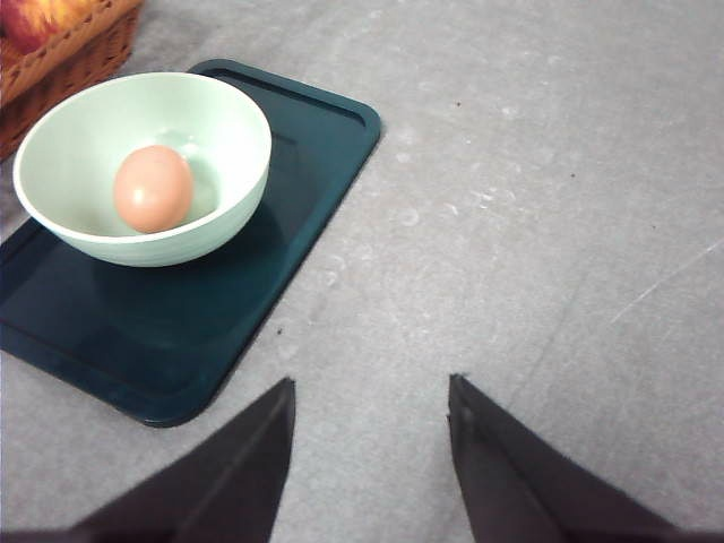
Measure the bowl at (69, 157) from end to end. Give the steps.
True size ≈ 13.0 cm
Opposite edges: (14, 169), (267, 169)
Size in pixels = 267 - 14 = 253 px
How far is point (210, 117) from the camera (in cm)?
32.9
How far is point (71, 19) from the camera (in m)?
0.35
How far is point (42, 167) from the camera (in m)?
0.28
